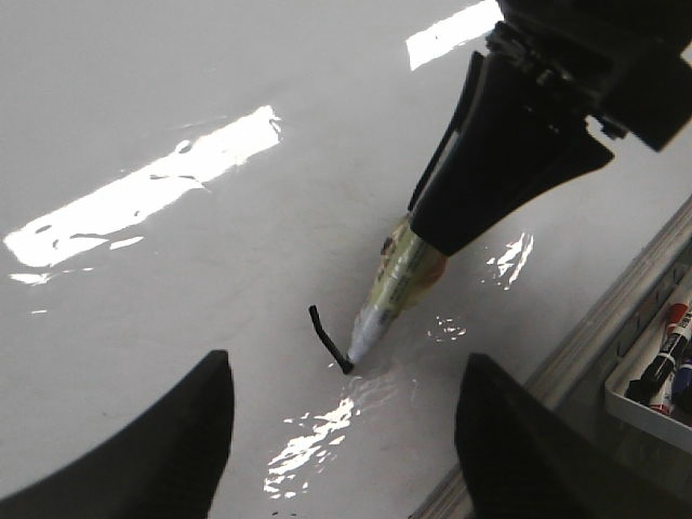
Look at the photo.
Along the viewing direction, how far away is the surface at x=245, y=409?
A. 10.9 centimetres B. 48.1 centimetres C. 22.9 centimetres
C
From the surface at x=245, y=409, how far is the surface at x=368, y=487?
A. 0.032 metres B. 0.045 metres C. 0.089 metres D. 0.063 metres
D
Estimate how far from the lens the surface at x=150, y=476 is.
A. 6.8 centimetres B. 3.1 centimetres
A
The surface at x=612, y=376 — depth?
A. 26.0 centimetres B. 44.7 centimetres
B
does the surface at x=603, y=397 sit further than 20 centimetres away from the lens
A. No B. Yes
B
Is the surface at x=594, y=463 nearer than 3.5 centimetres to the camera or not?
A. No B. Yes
A
